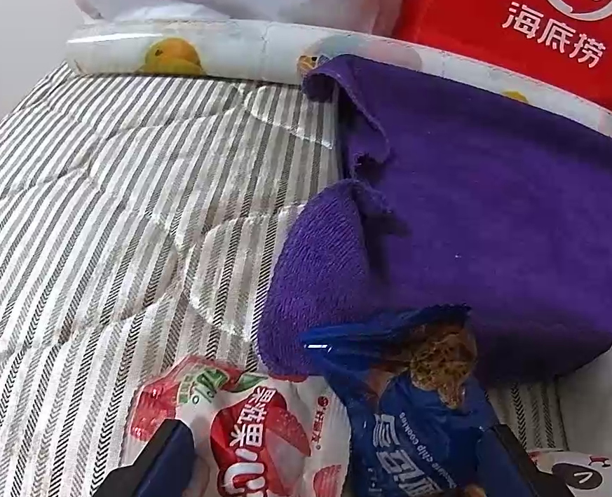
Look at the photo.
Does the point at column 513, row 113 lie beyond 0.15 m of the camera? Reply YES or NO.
YES.
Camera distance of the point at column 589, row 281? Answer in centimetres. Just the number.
21.1
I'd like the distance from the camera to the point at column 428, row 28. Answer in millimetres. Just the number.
313
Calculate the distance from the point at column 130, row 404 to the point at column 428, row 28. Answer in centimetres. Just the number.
33.6
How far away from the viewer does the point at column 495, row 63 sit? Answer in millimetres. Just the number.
323
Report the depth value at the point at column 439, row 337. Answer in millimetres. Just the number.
124
